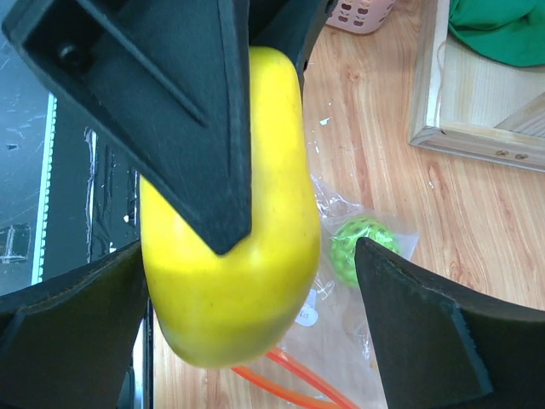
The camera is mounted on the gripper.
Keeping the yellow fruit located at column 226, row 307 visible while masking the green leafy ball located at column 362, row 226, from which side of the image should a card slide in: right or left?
Right
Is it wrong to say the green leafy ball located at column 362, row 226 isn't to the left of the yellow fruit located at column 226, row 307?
No
